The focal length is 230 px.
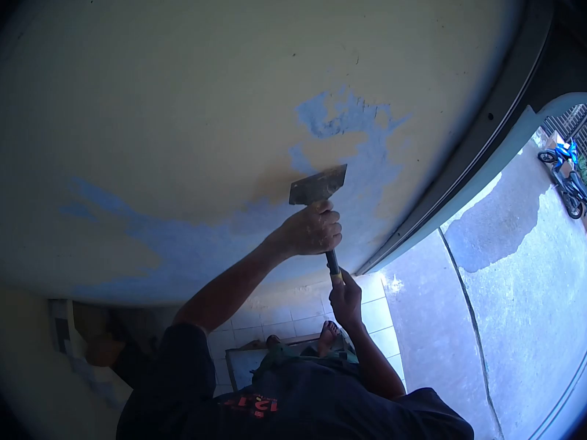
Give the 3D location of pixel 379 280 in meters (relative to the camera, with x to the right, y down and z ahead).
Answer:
(0.855, 0.606, 2.073)

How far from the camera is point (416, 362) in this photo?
1778 millimetres

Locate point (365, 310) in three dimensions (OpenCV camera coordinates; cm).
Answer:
(67.9, 86.6, 194.3)

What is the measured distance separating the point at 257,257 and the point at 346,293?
19.5 cm

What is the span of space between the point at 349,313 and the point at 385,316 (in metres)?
1.850

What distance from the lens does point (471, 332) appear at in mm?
1787

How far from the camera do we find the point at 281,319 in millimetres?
2094

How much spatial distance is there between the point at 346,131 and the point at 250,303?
7.264ft

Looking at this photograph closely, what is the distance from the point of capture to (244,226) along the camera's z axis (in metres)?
0.499

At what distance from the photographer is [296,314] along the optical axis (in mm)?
2097

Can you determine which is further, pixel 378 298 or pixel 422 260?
pixel 422 260

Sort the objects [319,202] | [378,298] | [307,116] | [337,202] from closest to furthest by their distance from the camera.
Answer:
[307,116], [319,202], [337,202], [378,298]

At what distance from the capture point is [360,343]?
41.9 centimetres

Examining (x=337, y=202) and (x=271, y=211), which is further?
(x=337, y=202)

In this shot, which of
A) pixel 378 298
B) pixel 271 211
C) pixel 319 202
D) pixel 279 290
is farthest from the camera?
pixel 279 290

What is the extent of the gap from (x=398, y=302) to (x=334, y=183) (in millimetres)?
2191

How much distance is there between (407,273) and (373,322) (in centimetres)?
67.3

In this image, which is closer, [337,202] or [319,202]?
[319,202]

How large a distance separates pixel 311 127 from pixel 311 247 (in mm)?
200

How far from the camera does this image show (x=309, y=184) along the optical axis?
0.373m

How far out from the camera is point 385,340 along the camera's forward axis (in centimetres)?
181.5

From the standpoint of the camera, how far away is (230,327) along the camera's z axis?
208.5cm

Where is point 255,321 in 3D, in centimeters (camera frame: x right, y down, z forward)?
(-39.3, 105.1, 214.1)
